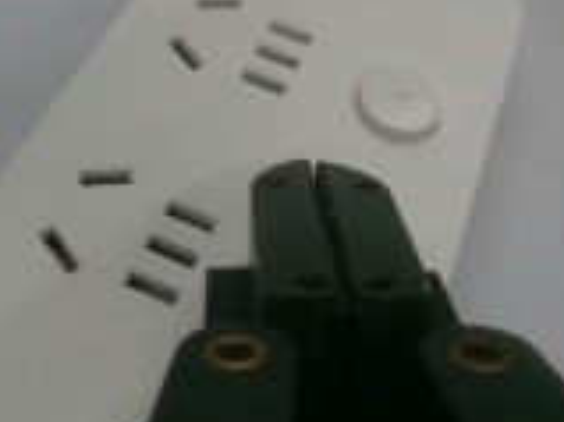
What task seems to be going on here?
The gripper seems to be reaching towards the power strip, perhaps to press its button.

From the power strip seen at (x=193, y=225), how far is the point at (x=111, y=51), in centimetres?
3.5

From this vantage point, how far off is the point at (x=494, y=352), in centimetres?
7.4

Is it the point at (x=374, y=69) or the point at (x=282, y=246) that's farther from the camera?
point at (x=374, y=69)

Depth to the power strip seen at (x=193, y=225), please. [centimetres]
11.4

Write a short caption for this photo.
A dark robotic gripper hovers over a white panel with slots and a round knob.

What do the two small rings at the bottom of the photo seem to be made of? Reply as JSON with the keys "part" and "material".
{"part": "small rings", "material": "brass-coloured metal"}

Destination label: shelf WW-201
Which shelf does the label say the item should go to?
The label says it should go to shelf WW-201.

